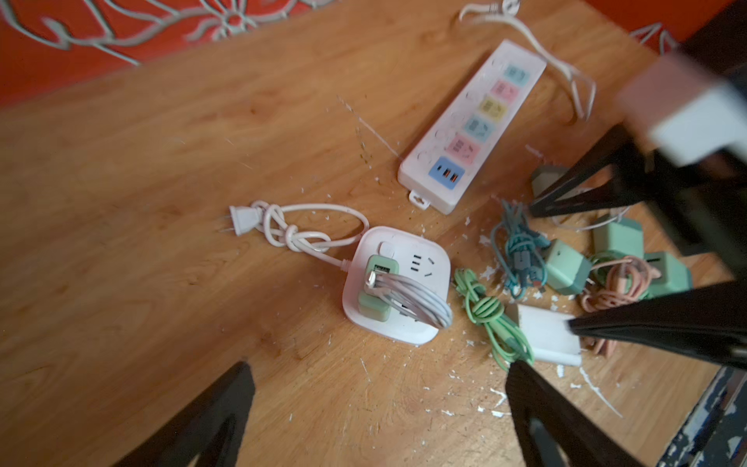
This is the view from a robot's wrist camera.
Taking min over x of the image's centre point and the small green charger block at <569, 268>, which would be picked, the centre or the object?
the centre

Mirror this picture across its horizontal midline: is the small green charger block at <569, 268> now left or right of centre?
right

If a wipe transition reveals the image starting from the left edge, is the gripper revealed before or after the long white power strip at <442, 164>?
before

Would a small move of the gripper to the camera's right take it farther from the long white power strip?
no

